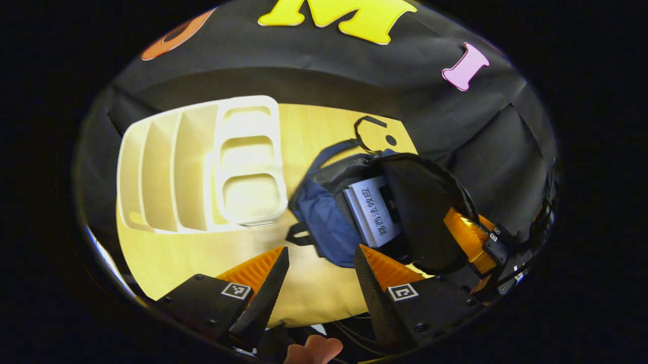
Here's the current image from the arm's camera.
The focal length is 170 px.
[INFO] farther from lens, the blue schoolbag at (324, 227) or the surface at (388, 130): the surface at (388, 130)
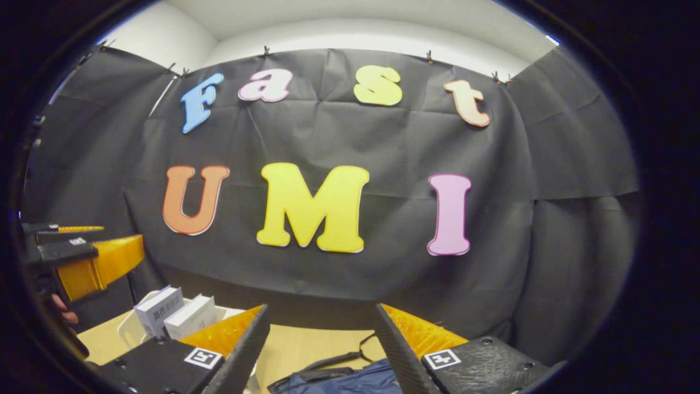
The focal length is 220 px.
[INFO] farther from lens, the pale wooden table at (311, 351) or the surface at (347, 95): the surface at (347, 95)
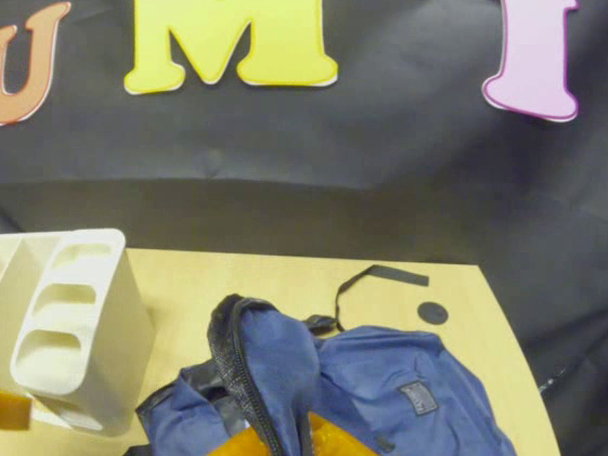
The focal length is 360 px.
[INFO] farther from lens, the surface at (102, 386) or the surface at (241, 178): the surface at (241, 178)
